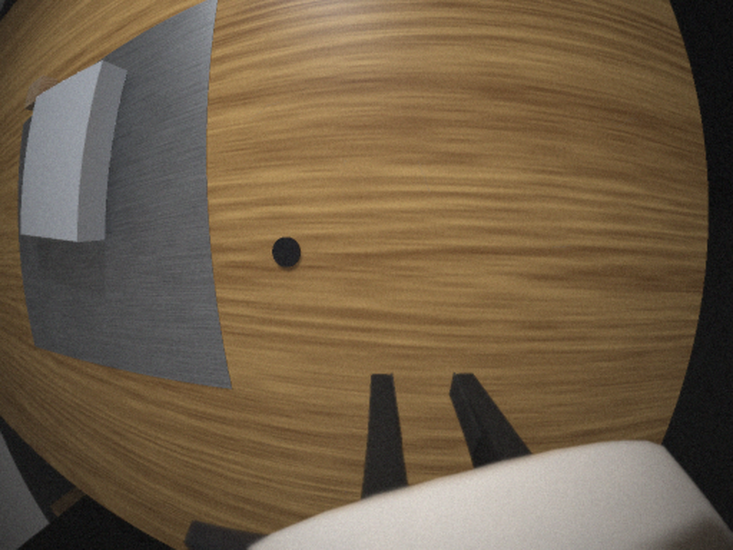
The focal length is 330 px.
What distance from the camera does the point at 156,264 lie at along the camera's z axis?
242mm

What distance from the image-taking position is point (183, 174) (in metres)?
0.23

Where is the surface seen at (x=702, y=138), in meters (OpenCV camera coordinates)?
(0.270, -0.110, 0.150)

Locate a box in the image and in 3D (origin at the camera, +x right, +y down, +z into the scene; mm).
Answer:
[72,156], at (-274, -110, 208)

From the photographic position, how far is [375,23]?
0.613 ft

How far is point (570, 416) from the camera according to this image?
0.20 meters

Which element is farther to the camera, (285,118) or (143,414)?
(143,414)

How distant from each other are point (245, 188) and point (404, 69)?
0.450 feet

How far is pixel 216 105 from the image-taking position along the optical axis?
0.21 meters

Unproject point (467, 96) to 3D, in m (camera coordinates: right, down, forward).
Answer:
(0.065, -0.115, 0.185)

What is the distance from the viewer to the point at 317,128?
8.07 inches

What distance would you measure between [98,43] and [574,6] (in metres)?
0.49

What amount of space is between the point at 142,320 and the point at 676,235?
450 mm

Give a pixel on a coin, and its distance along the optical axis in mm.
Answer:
[287,251], 218 mm

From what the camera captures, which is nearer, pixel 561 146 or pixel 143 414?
pixel 561 146

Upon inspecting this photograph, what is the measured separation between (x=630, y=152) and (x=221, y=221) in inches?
11.85

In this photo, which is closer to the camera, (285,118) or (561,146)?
(561,146)

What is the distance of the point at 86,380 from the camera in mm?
292

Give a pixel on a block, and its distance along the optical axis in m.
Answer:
[43, 86], 0.229 m

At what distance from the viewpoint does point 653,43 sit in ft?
0.48
